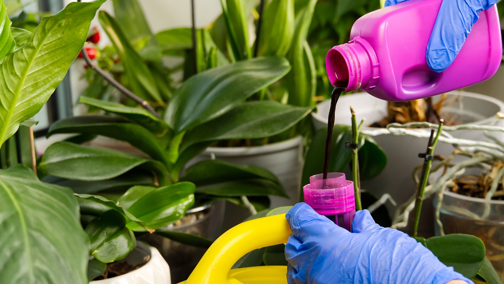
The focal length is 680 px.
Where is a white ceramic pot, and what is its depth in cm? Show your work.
Pixel: (268, 160)
Edges: (208, 148), (300, 172)
Apparent span = sqrt((300 - 208)**2 + (172 - 148)**2) = 95 px
Physical span ~ 14.2 cm
Distance = focal length * physical span / apparent span = 680 * 14.2 / 95 = 101.6 cm
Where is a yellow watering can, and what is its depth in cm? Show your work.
Pixel: (238, 249)
Edges: (179, 283), (289, 229)
Apparent span = sqrt((289 - 179)**2 + (283 - 229)**2) = 123 px
Physical span ~ 10.5 cm
Distance = focal length * physical span / apparent span = 680 * 10.5 / 123 = 58.0 cm
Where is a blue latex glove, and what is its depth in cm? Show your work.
Pixel: (356, 253)
Edges: (288, 241), (471, 282)
Apparent span = sqrt((471 - 288)**2 + (282 - 241)**2) = 188 px
Physical span ~ 15.1 cm
Distance = focal length * physical span / apparent span = 680 * 15.1 / 188 = 54.6 cm
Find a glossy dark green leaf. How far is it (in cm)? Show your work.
Pixel: (249, 121)
Edges: (185, 136), (310, 109)
Apparent span = sqrt((310 - 185)**2 + (136 - 109)**2) = 128 px
Physical span ~ 17.0 cm
Distance = focal length * physical span / apparent span = 680 * 17.0 / 128 = 90.3 cm
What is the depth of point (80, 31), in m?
0.627
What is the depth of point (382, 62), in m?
0.572
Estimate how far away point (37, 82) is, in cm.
63.0
